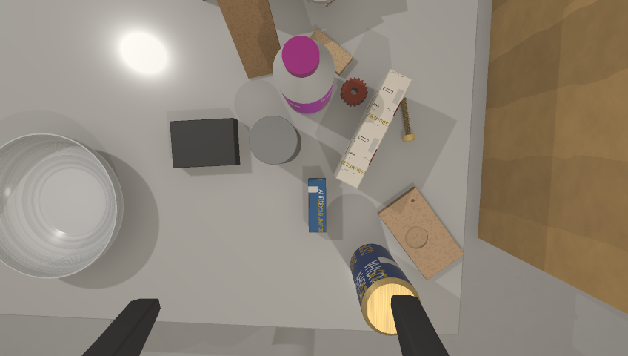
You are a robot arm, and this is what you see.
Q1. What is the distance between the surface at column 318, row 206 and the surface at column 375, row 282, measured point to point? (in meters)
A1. 0.126

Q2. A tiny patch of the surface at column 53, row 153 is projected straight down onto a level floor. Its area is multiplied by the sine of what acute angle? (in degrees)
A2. 57

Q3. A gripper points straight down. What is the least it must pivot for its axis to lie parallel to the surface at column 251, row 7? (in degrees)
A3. 32

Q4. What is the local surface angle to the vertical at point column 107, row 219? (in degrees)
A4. 65

